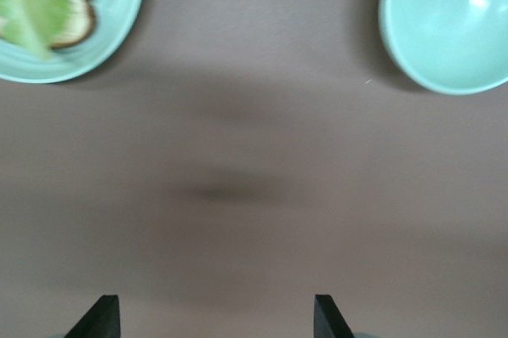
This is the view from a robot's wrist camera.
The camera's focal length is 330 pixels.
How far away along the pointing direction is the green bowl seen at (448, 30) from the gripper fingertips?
12.6 centimeters.
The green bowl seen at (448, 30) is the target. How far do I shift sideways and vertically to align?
Right 18.6 centimeters and up 17.5 centimeters.
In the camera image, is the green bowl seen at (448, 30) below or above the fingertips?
Above.
